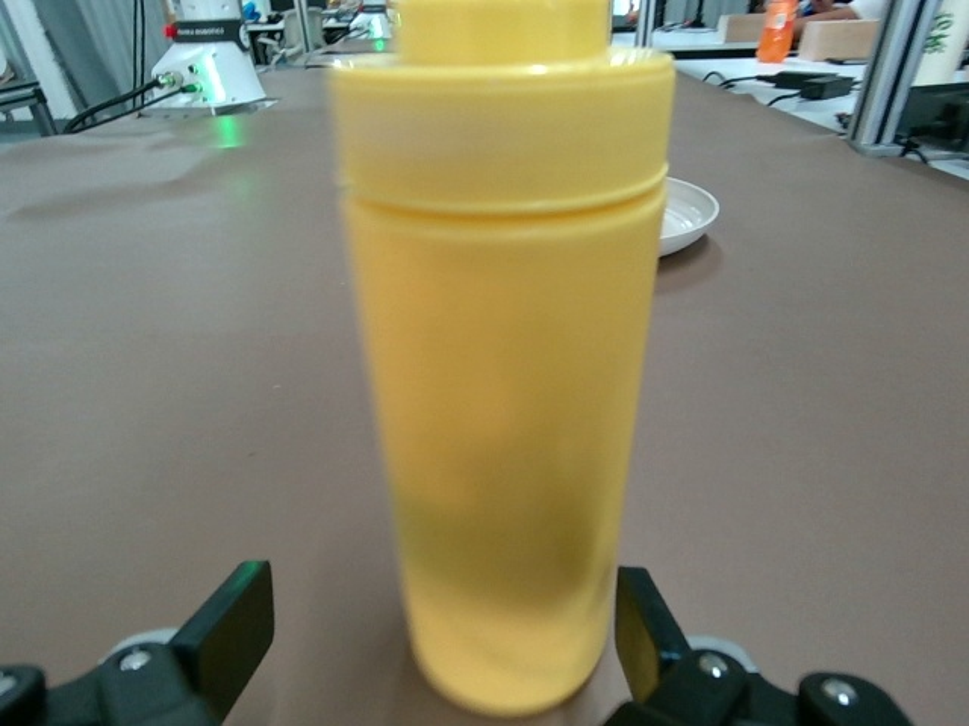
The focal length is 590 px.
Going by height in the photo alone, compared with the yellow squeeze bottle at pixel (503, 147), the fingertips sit lower.
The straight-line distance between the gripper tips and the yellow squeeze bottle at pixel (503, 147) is 12.4 centimetres.
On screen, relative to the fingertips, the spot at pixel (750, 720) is lower.
